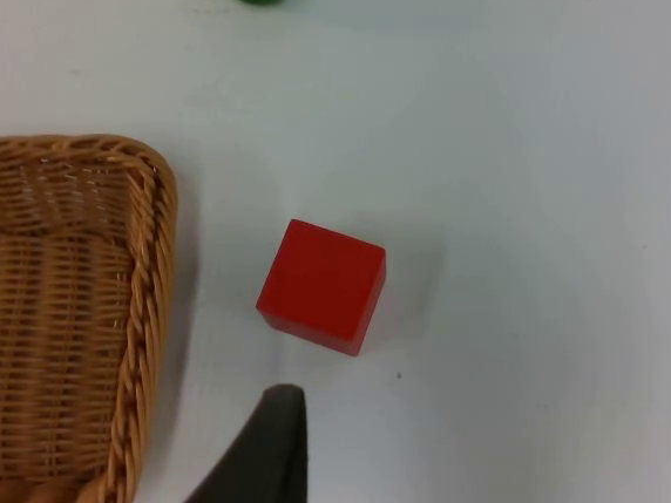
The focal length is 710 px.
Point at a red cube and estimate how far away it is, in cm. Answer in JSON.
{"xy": [326, 279], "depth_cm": 33.7}
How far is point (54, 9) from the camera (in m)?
0.459
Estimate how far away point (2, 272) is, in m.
0.385
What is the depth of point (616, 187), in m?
0.396
